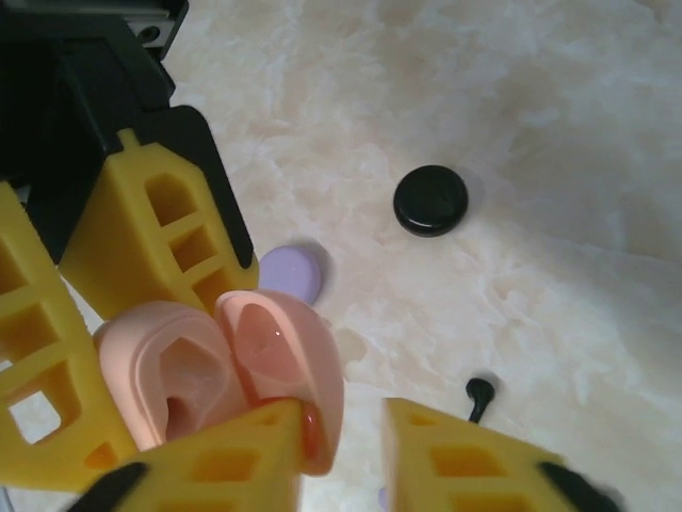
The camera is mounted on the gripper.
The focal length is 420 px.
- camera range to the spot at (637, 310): 23 centimeters
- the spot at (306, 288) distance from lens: 28 centimeters
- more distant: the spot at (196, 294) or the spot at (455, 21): the spot at (455, 21)
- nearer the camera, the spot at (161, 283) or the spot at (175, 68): the spot at (161, 283)
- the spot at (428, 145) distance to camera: 30 centimeters
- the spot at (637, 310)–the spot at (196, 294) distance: 24 centimeters
